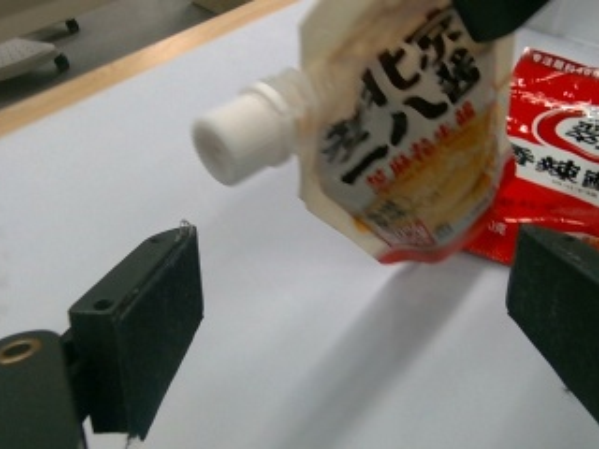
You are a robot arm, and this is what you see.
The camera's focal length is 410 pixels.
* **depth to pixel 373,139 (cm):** 13.4
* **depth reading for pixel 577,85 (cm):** 31.5
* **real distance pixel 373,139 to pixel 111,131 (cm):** 28.8
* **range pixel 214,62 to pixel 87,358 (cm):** 39.2
